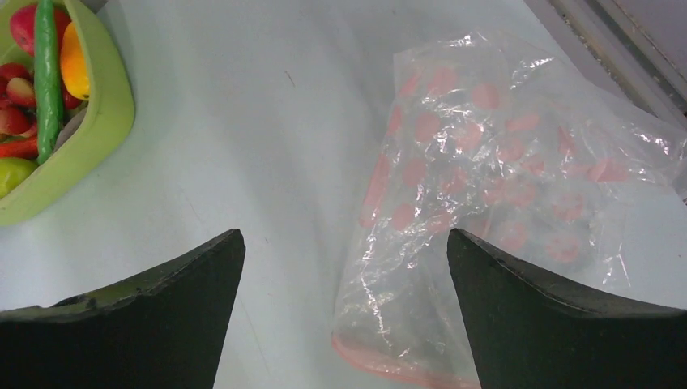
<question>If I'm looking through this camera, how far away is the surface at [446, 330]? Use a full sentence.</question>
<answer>From the viewpoint of this photo, the surface at [446, 330] is 33.3 cm away.</answer>
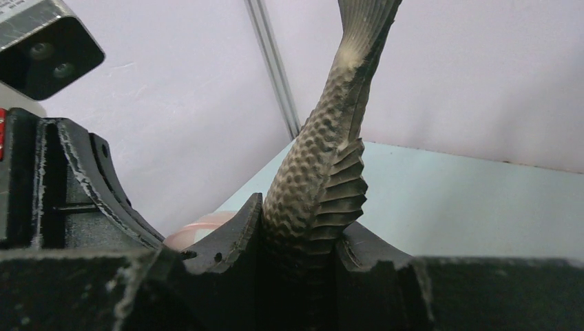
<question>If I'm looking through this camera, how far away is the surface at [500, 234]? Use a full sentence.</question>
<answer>From the viewpoint of this photo, the surface at [500, 234] is 42.6 cm away.</answer>
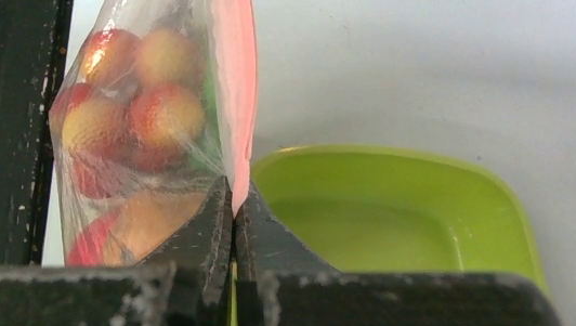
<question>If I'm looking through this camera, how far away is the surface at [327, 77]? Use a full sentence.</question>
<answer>From the viewpoint of this photo, the surface at [327, 77] is 52.1 cm away.</answer>
